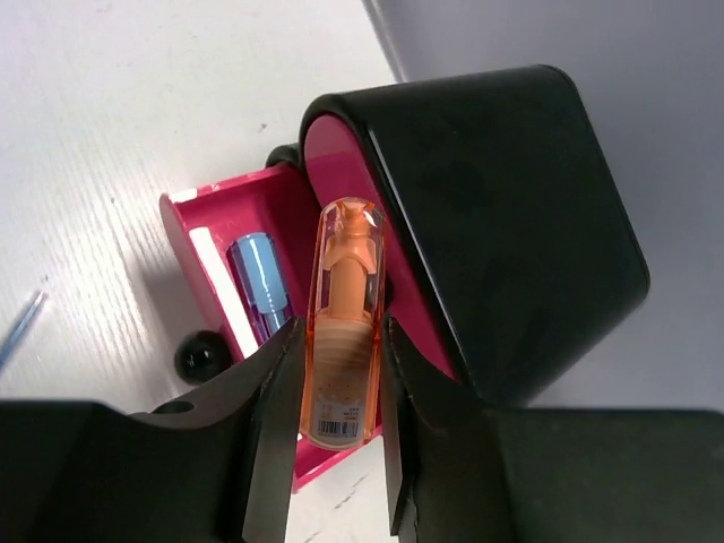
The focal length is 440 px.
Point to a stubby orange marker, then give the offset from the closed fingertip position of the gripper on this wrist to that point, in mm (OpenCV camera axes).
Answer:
[342,284], offset (0, -15, -7)

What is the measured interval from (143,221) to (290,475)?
0.263 metres

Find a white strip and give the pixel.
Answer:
[213,264]

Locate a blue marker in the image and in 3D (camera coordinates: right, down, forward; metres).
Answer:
(258, 284), at (-0.062, 0.004, 0.263)

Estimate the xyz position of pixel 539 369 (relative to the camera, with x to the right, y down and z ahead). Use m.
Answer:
(0.094, 0.048, 0.235)

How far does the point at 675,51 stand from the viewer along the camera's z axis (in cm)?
29.6

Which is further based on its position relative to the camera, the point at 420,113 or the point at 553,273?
the point at 553,273

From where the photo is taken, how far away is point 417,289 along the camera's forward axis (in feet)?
0.682

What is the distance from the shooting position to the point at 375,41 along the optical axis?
18.33 inches

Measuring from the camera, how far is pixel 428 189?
0.214m

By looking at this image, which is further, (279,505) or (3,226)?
(3,226)

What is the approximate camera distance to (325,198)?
0.794ft

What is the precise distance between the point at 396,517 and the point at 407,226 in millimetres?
136

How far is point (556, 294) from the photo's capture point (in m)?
0.250

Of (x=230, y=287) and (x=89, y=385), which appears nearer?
(x=230, y=287)

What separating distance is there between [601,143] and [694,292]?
137 mm

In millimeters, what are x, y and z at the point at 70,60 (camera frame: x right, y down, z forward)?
(-208, -155, 312)

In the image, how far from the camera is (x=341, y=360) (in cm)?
13.7

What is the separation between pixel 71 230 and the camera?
0.962 ft

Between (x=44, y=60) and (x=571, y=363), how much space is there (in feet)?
1.318
